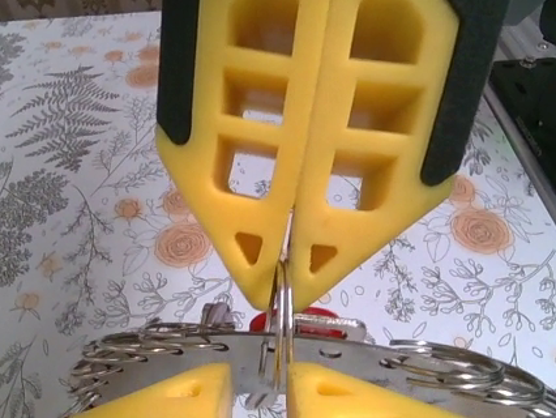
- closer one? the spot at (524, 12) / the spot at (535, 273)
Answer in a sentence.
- Between the spot at (524, 12) and the spot at (535, 273), the one closer to the camera is the spot at (524, 12).
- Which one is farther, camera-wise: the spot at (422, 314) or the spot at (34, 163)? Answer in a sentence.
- Comparing the spot at (422, 314) with the spot at (34, 163), the object at greater depth is the spot at (34, 163).
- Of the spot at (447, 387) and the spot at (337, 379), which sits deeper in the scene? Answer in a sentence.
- For the spot at (447, 387) versus the spot at (337, 379), the deeper object is the spot at (447, 387).
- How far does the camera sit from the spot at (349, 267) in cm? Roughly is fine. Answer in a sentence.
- The range from the camera to the spot at (349, 267) is 9 centimetres.
